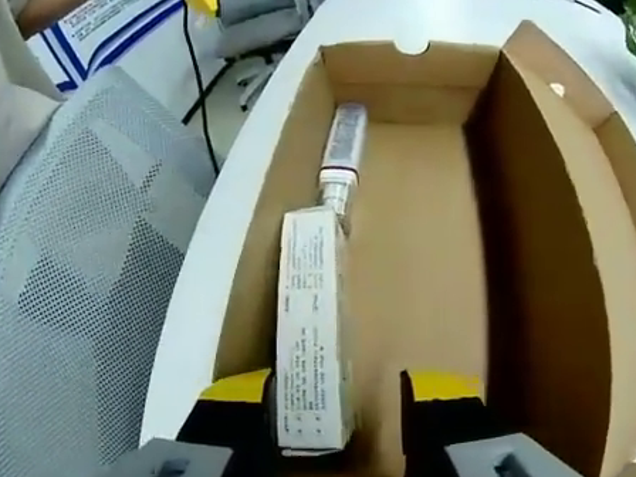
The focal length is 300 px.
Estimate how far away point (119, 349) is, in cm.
19.7
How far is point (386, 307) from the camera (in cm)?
18.6
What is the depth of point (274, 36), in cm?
127.0
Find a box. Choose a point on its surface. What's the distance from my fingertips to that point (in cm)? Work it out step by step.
Where the fingertips would meet: pixel (362, 363), depth ≈ 12.8 cm
Box: pixel (315, 420), depth ≈ 9.7 cm
Forward = object depth − fingertip depth = 9.7 − 12.8 = -3.1 cm
Right of the fingertips ≈ -1.9 cm
Down from the fingertips ≈ 1.1 cm
Total distance = √(forward² + right² + down²) = √((-3.1)² + (-1.9)² + 1.1²) = 3.8 cm
